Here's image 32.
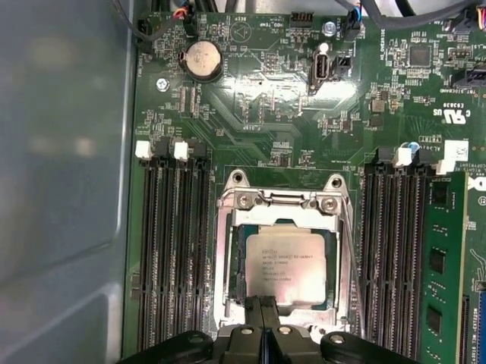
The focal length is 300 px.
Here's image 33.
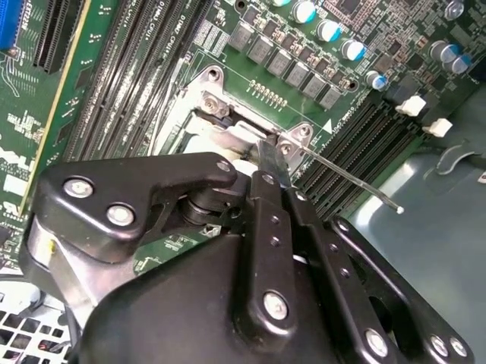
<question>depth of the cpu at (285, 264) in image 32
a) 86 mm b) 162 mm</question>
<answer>b</answer>
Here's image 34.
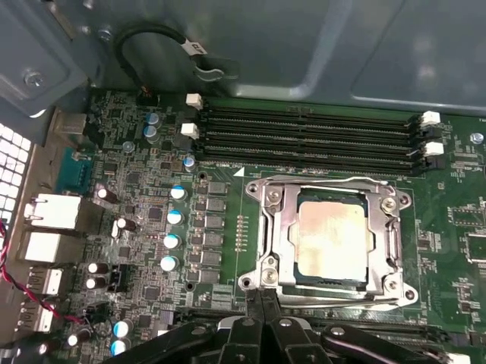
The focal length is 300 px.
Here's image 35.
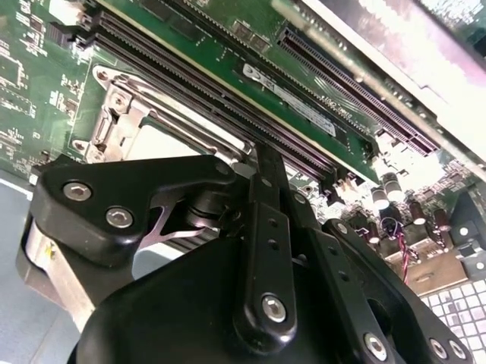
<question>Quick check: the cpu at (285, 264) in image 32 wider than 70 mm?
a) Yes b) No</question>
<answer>b</answer>
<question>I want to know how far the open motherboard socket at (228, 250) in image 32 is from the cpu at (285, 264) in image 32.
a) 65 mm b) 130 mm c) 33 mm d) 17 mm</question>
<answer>c</answer>
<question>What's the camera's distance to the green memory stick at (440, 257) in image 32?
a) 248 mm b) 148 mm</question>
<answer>b</answer>
